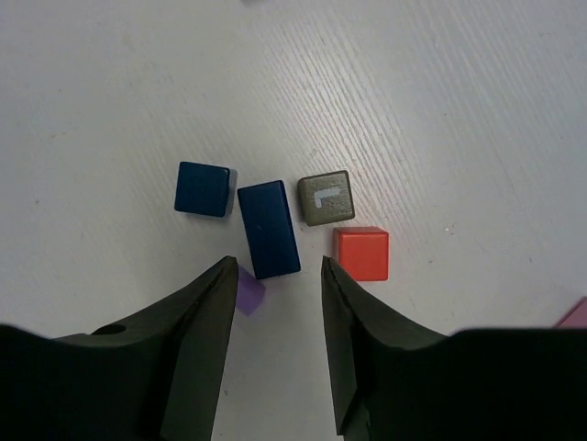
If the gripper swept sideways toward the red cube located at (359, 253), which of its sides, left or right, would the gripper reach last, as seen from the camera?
right
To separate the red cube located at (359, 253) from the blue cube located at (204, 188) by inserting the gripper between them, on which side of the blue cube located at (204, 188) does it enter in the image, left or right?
right
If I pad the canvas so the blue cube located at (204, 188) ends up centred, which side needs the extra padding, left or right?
left
